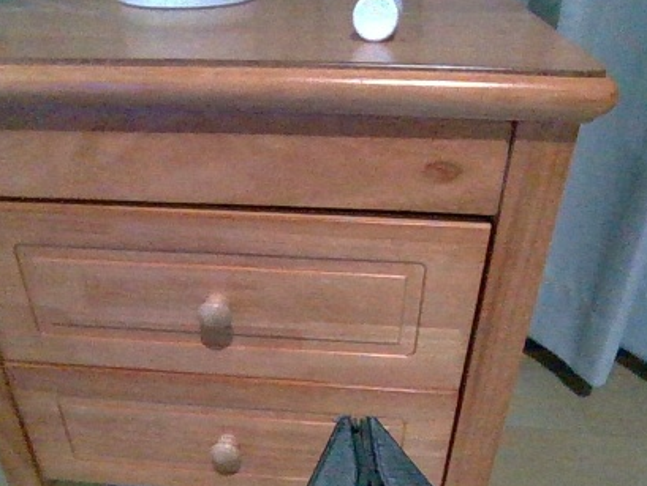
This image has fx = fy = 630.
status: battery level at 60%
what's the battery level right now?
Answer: the battery is at 60%.
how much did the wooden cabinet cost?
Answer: i can't tell its price from a photo.
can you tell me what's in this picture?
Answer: it shows the front of a wooden cabinet with drawers and round knobs, with a small white-ended object and part of a white item on top, a bluish-grey curtain to the right, and a dark gripper at the bottom.
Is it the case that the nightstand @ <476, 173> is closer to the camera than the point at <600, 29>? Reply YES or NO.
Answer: YES
